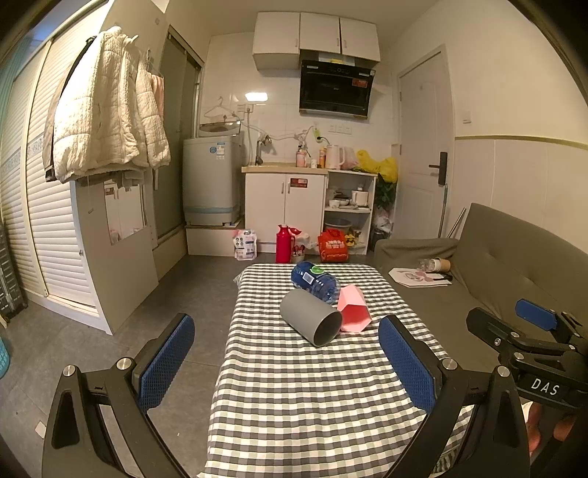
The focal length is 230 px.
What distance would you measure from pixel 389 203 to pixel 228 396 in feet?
7.725

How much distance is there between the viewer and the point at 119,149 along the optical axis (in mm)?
687

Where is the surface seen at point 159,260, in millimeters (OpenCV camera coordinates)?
(-968, 69, 1548)

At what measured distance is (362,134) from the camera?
2099mm

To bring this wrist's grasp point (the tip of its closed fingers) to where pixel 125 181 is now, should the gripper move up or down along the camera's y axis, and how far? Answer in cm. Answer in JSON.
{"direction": "up", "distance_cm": 42.4}

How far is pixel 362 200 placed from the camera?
2.121 metres

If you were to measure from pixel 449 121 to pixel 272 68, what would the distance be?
181.2 cm

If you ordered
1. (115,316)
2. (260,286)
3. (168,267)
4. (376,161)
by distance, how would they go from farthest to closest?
(376,161) > (168,267) > (115,316) > (260,286)

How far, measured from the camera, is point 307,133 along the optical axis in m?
2.124

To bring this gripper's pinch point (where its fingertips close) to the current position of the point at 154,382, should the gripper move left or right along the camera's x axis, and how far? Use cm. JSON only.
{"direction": "left", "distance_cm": 4.9}

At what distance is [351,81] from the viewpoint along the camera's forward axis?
1.704 meters

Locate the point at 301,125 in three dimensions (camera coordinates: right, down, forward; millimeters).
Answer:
(160, -1315, 2095)

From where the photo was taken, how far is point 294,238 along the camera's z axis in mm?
1786

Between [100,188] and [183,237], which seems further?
[183,237]

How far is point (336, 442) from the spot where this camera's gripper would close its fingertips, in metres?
0.216

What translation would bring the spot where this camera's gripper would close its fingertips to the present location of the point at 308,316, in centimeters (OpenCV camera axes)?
(3.8, 7.0, 23.0)

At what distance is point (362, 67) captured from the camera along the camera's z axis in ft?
5.409

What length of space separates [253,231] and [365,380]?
1.770 metres

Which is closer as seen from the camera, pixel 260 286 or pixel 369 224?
pixel 260 286

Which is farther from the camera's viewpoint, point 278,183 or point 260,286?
point 278,183

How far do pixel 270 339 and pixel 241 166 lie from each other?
6.546ft

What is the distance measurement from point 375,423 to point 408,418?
50 millimetres

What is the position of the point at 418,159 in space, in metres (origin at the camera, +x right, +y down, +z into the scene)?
(1.190, -0.833, 1.662)

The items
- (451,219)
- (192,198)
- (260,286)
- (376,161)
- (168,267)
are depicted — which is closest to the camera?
(260,286)

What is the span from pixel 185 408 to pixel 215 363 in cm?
27.2

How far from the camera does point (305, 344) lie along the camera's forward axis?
0.373 meters

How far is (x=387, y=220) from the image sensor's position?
7.464 feet
